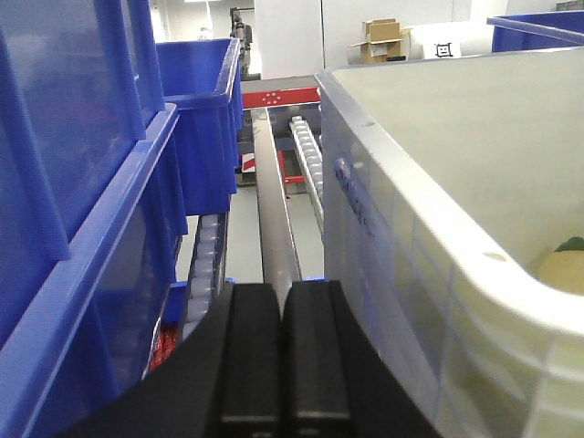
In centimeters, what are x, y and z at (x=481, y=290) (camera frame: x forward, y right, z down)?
(10.9, 4.8, 2.2)

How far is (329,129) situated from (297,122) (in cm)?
62.7

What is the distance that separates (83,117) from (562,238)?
0.417 m

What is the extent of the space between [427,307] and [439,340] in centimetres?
1.2

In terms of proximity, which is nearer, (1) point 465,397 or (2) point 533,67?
(1) point 465,397

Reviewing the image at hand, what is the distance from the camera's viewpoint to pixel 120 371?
11.79 inches

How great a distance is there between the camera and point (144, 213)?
41.3 centimetres

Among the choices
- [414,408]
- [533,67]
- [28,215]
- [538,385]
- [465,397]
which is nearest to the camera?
[414,408]

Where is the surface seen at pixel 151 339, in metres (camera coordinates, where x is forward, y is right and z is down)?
(0.419, -0.120, 0.132)

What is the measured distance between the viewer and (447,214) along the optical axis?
13.8 centimetres

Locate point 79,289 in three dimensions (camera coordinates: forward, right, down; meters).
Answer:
(0.207, -0.093, 0.042)

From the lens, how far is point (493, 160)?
383mm

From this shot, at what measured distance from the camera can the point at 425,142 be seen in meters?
0.371

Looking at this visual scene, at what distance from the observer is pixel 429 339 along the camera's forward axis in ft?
0.538

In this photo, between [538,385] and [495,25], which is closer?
[538,385]

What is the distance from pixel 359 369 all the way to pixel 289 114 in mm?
891

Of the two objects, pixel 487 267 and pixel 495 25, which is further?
pixel 495 25

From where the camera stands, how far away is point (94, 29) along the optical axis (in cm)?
31.7

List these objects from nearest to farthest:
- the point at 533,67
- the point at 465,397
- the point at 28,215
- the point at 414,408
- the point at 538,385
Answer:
the point at 414,408, the point at 538,385, the point at 465,397, the point at 28,215, the point at 533,67

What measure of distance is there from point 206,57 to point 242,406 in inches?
36.04

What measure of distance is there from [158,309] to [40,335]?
275 mm

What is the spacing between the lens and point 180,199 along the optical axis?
21.65 inches

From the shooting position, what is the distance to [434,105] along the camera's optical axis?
360mm
